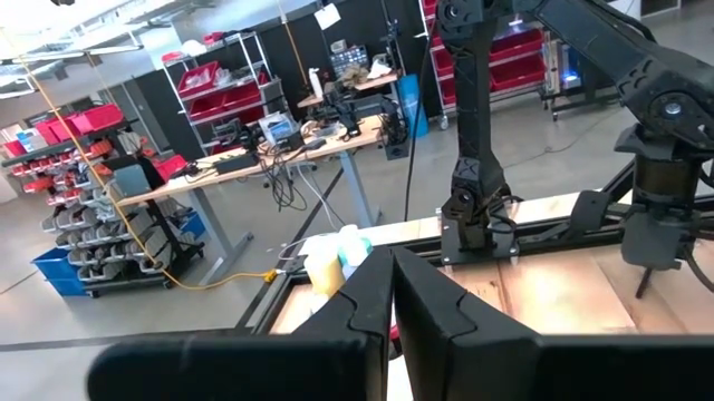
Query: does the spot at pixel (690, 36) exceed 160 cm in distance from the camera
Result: Yes.
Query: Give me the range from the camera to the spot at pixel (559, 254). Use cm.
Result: 57.4 cm.
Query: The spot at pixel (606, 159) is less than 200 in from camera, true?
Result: Yes.
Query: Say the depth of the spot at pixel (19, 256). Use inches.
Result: 166.7 in.
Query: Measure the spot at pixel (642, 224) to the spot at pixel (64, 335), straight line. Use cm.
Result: 337.3 cm.
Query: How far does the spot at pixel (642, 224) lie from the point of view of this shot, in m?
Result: 0.421 m.
